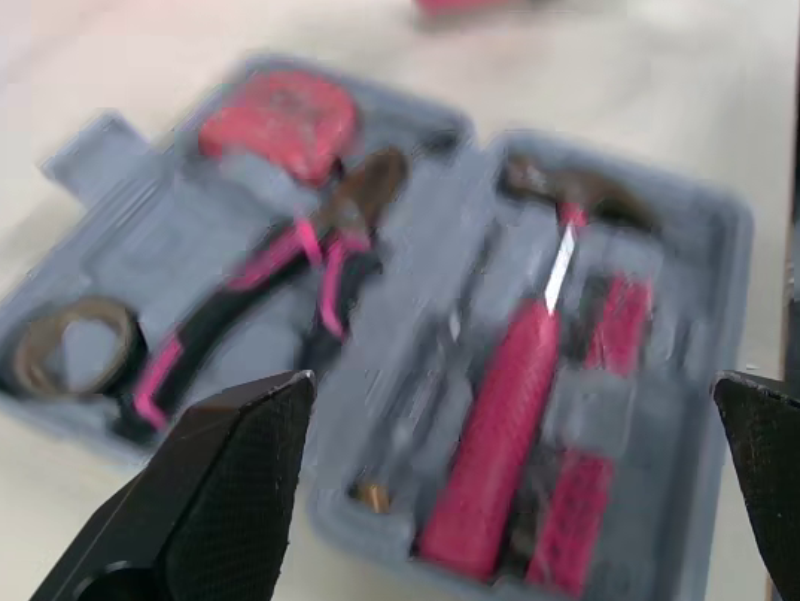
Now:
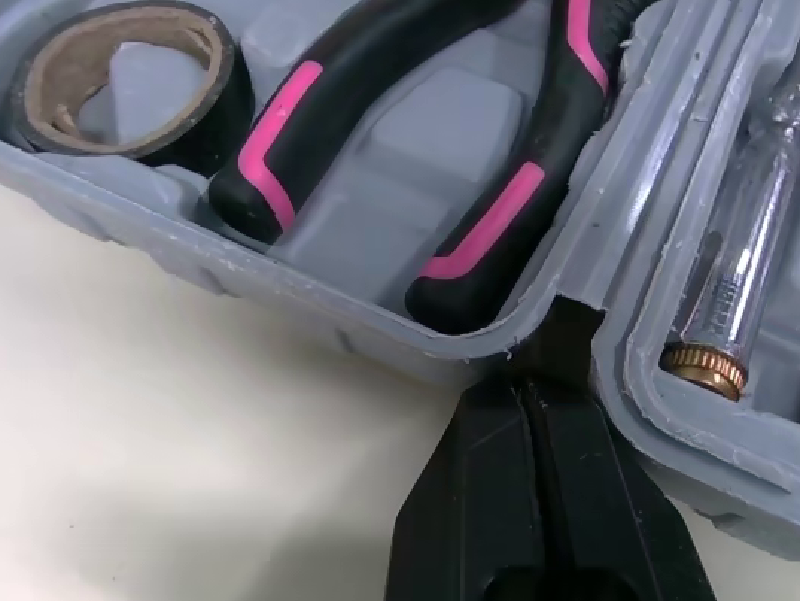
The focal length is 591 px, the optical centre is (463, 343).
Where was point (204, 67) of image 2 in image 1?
[118, 336]
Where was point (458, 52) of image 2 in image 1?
[266, 312]
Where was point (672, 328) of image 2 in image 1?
[355, 475]
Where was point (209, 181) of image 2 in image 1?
[121, 408]
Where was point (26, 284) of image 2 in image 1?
[15, 470]
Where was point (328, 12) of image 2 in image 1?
[190, 296]
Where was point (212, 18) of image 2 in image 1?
[122, 305]
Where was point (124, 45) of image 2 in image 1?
[71, 323]
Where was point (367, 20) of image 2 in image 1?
[209, 306]
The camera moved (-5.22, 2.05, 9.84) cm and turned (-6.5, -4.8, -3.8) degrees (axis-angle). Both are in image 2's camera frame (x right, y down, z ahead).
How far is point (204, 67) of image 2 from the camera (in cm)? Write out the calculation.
Match in image 1: (118, 336)
Lens distortion: small
With the camera's turn undone = (118, 336) rotated by (6.5, 4.8, 3.8) degrees = (182, 250)
Parallax in y = 250 − 67 = 183 px
Pixels from centre = 250 − 343 = -93 px
Depth = (focal length × move down − pixels from centre × move ahead) / parallax = (591 × 2.05 − (-93) × 9.84) / 183 = (1211.55 − (-915.12)) / 183 = 2126.67 / 183 = 11.6 cm
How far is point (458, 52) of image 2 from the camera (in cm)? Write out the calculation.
Match in image 1: (266, 312)
Lens distortion: small
With the camera's turn undone = (266, 312) rotated by (6.5, 4.8, 3.8) degrees = (322, 234)
Parallax in y = 234 − 52 = 182 px
Pixels from centre = 234 − 343 = -109 px
Depth = (focal length × move down − pixels from centre × move ahead) / parallax = (591 × 2.05 − (-109) × 9.84) / 182 = (1211.55 − (-1072.56)) / 182 = 2284.11 / 182 = 12.6 cm
